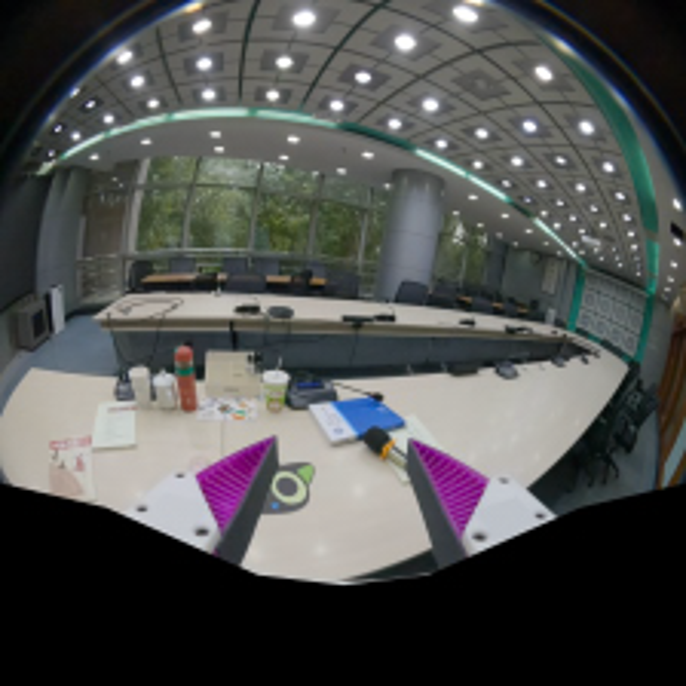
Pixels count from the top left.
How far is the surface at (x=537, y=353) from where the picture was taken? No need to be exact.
Estimated at 4.3 m.
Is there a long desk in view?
Yep.
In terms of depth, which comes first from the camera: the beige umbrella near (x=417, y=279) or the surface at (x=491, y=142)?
I can't tell, because I don't see any beige umbrella.
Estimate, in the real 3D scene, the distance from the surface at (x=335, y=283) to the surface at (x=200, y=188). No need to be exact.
I get 3.5 m.
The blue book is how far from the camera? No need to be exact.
I'd estimate 0.9 m.
